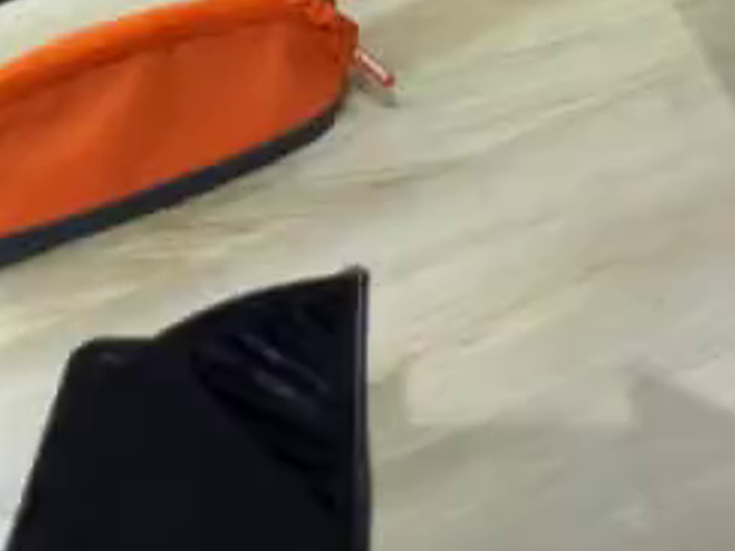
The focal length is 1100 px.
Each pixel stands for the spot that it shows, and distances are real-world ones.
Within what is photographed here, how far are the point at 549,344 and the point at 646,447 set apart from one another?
0.206 ft

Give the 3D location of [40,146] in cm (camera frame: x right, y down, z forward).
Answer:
(-14.5, -5.8, 48.6)

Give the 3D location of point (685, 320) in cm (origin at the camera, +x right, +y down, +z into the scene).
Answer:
(15.0, 2.1, 51.7)

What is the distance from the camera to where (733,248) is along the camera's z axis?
1.721 feet

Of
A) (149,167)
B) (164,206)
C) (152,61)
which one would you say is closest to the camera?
(152,61)

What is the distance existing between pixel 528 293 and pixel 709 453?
0.355 ft

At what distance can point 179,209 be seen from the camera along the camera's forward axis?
0.545 metres

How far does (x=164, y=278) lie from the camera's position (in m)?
0.537

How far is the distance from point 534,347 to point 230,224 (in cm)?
16.0

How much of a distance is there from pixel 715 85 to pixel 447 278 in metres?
0.169

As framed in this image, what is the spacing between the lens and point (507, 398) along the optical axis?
1.681ft

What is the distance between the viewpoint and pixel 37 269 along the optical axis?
21.29 inches

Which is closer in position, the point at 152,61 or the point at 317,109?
the point at 152,61

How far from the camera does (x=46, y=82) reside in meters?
0.465

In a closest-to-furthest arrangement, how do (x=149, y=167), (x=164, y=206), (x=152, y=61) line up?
1. (x=152, y=61)
2. (x=149, y=167)
3. (x=164, y=206)

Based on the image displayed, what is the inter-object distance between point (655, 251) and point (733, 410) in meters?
0.082

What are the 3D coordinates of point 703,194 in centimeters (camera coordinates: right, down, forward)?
(16.4, -4.0, 53.3)

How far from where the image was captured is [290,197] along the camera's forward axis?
54.4cm

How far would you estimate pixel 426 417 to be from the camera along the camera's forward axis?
1.681ft

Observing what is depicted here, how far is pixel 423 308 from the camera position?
0.525m

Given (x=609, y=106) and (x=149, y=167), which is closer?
(x=149, y=167)

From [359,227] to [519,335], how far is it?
9.3 cm
